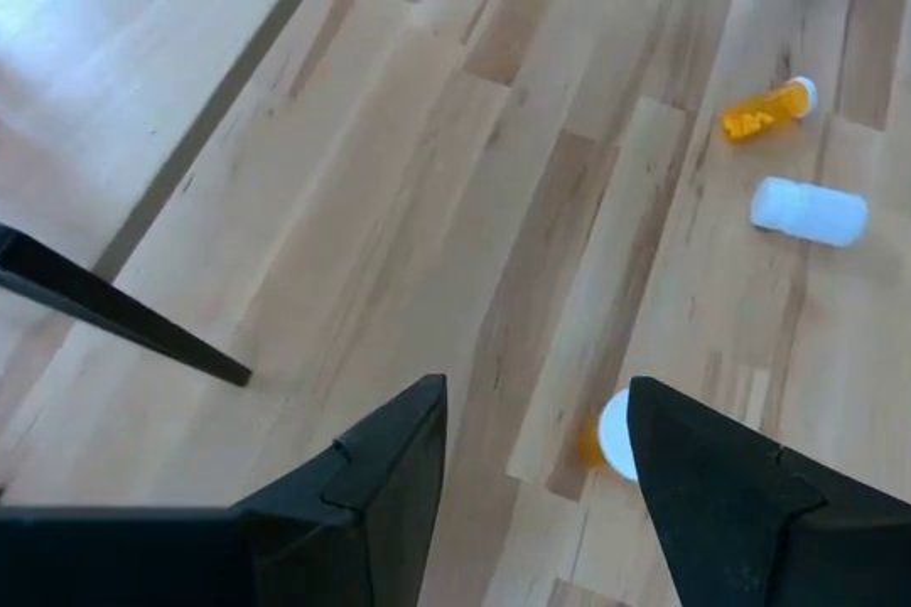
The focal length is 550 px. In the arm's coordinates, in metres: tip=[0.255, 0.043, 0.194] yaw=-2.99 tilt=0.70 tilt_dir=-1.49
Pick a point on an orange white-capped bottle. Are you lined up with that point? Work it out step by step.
Orange white-capped bottle: at (611, 440)
Spot straight below the gripper: (498, 469)
Error right in the picture ≈ 0.049 m
Error up in the picture ≈ 0.009 m
Picture right, in the arm's axes = (cos(yaw), sin(yaw)) = (cos(-2.99), sin(-2.99)) = (-0.989, -0.151)
Picture up, in the arm's axes = (-sin(yaw), cos(yaw)) = (0.151, -0.989)
Move = error right × picture right + error up × picture up = 0.049 × (-0.989, -0.151) + 0.009 × (0.151, -0.989) = (-0.047, -0.016) m
Goal = tip + move = (0.255, 0.043) + (-0.047, -0.016) = (0.208, 0.027) m
Length of the move = √((-0.047)² + (-0.016)²) = 0.050 m
Lined up (within 0.02 m)? 0.050 ≥ 0.02, so no
